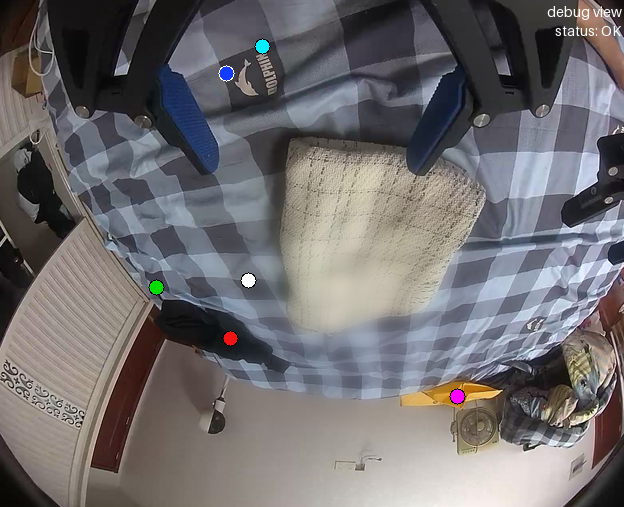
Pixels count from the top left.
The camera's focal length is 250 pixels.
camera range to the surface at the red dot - 70 centimeters
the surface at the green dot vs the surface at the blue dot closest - the surface at the blue dot
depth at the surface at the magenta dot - 77 centimeters
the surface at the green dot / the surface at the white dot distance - 35 centimeters
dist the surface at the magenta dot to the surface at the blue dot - 120 centimeters
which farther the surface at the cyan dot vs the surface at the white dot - the surface at the white dot
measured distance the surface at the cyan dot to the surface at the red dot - 72 centimeters
